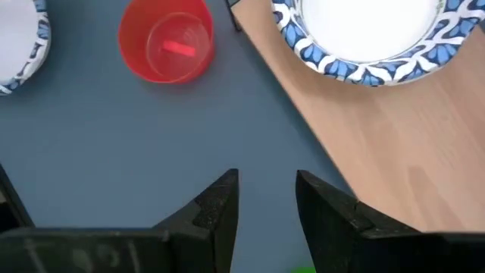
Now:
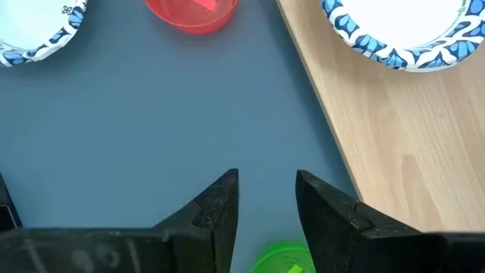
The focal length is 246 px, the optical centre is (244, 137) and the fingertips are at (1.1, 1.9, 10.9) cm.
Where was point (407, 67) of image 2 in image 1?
[386, 84]
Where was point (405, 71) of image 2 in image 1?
[387, 86]
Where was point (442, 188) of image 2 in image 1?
[459, 193]
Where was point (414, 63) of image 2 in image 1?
[391, 79]
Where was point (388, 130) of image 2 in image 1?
[386, 142]
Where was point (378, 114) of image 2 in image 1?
[372, 128]
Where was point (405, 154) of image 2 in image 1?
[410, 163]
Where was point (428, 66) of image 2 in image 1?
[408, 78]
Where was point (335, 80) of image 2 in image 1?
[320, 105]
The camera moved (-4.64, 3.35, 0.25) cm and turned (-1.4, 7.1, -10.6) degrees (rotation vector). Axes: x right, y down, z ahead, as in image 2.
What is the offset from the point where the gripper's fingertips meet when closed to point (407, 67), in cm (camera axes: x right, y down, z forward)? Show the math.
In image 1: (386, 84)
Lens distortion: small
Corrected for the turn = (386, 84) rotated by (1.4, -7.1, 10.6) degrees = (356, 104)
Parallax in x = 356 - 407 = -51 px
Pixels from centre = 356 - 244 = 112 px
Depth = (focal length * move right - pixels from centre * move ahead) / parallax = (246 * (-4.64) - 112 * 0.25) / (-51) = (-1141.44 - 28) / (-51) = -1169.44 / (-51) = 22.9 cm
Right of the camera: about 15.4 cm
Down from the camera: about -6.5 cm
Offset = (right, down, depth) - fingertips = (15.4, -6.5, 22.9) - (1.1, 1.9, 10.9) = (14.3, -8.4, 12.0) cm
Between the fingers? no
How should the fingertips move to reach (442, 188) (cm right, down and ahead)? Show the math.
In image 1: (459, 193)
Lens distortion: small
Corrected for the turn = (459, 193) rotated by (1.4, -7.1, 10.6) degrees = (398, 214)
Parallax in x = 398 - 442 = -44 px
Pixels from centre = 398 - 244 = 154 px
Depth = (focal length * move right - pixels from centre * move ahead) / parallax = (246 * (-4.64) - 154 * 0.25) / (-44) = (-1141.44 - 38.5) / (-44) = -1179.94 / (-44) = 26.8 cm
Right of the camera: about 21.9 cm
Down from the camera: about 5.6 cm
Offset = (right, down, depth) - fingertips = (21.9, 5.6, 26.8) - (1.1, 1.9, 10.9) = (20.8, 3.7, 15.9) cm
Between the fingers? no
